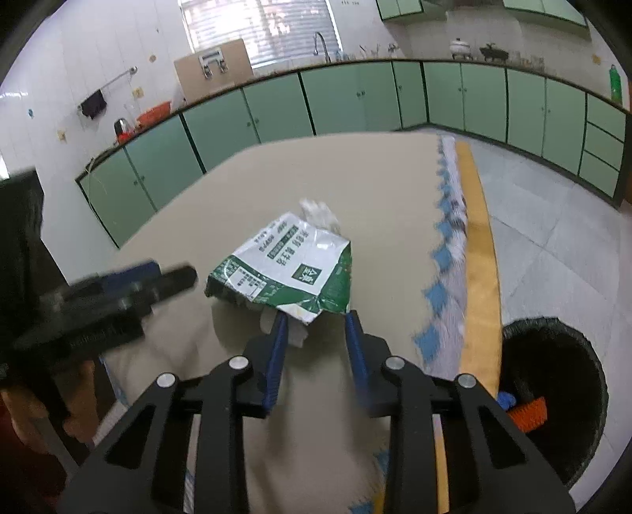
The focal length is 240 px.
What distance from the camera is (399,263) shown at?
7.19 inches

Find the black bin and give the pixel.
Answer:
(553, 395)

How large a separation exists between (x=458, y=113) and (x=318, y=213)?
2.392 m

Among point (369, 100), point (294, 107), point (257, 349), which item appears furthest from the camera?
point (369, 100)

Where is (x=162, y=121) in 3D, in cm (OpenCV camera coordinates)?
(-98.4, -87.2, 111.7)

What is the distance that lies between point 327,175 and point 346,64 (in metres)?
1.772

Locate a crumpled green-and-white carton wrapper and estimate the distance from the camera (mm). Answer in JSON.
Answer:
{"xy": [288, 269], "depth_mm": 141}

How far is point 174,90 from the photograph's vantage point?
132.4cm

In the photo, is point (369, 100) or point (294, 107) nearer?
point (294, 107)

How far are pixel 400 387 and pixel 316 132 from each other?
1896mm

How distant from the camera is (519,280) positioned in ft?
2.114

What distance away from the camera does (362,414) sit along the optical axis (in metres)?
0.111

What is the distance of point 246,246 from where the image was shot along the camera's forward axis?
144 millimetres

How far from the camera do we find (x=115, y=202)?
3.929ft

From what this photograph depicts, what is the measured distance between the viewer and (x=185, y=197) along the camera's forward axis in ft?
1.482

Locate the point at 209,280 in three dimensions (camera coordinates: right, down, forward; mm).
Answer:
(-64, 12, 133)

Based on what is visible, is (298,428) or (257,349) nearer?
(257,349)

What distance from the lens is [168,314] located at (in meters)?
0.201

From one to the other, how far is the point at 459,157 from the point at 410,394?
398 mm
